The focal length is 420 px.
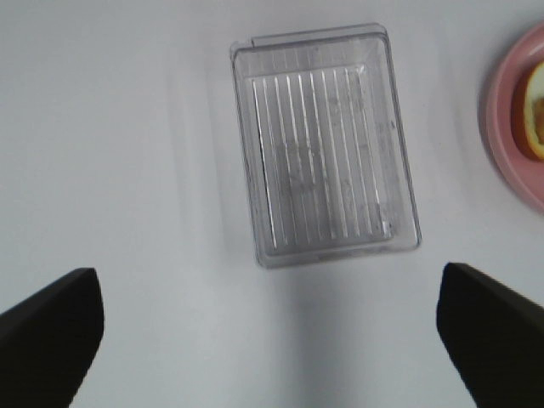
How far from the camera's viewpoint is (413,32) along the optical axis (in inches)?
15.69

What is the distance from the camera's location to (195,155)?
383 millimetres

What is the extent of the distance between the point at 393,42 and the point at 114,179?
0.946 feet

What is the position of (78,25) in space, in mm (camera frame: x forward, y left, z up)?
(392, 178, 147)

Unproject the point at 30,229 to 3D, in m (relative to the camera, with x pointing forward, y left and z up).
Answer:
(0.373, 0.211, -0.039)

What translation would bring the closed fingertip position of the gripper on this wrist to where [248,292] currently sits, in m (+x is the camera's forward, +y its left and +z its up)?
(0.251, 0.019, -0.064)

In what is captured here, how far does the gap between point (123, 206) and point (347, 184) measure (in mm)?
203

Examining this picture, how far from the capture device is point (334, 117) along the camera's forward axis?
390 millimetres

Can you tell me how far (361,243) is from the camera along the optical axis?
37.8 cm

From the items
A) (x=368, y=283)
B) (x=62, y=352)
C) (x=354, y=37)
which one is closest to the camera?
(x=62, y=352)

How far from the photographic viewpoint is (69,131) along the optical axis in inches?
15.06

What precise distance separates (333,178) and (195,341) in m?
0.189

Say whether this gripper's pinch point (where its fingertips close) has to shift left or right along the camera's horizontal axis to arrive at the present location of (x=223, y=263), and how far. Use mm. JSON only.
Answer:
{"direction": "left", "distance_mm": 41}

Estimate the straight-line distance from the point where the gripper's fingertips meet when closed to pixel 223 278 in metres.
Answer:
0.260

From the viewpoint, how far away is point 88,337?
0.111 metres

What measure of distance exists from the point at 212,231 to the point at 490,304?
29.8 centimetres

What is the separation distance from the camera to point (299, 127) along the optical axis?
388mm

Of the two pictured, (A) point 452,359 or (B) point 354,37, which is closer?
(A) point 452,359

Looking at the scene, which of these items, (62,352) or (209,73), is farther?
(209,73)

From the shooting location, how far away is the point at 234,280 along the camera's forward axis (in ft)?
1.221

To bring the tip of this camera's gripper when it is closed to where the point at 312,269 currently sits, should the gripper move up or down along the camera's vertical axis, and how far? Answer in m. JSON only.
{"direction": "down", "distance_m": 0.043}

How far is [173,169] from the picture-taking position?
0.381 meters

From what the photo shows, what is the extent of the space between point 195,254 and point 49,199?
5.43 inches

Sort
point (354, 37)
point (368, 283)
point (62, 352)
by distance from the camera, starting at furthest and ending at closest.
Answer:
point (368, 283)
point (354, 37)
point (62, 352)

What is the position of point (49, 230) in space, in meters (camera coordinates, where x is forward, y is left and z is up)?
(0.373, 0.194, -0.040)

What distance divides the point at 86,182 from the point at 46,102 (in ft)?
0.271
